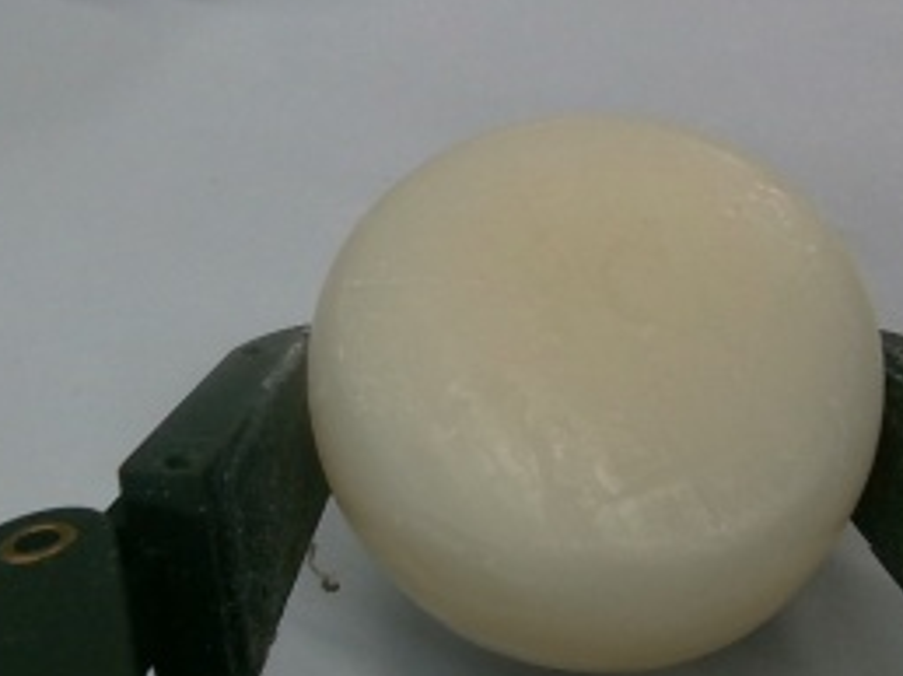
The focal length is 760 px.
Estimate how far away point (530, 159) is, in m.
0.087
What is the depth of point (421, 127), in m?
0.156
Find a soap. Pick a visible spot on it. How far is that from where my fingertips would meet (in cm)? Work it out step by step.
Where the fingertips would meet: pixel (580, 380), depth ≈ 11.2 cm
Soap: pixel (596, 345), depth ≈ 7.6 cm
Ahead = object depth − fingertip depth = 7.6 − 11.2 = -3.6 cm
Right of the fingertips ≈ -0.1 cm
Down from the fingertips ≈ -0.6 cm
Distance = √(ahead² + right² + down²) = √((-3.6)² + (-0.1)² + (-0.6)²) = 3.7 cm
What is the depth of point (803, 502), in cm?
7.0
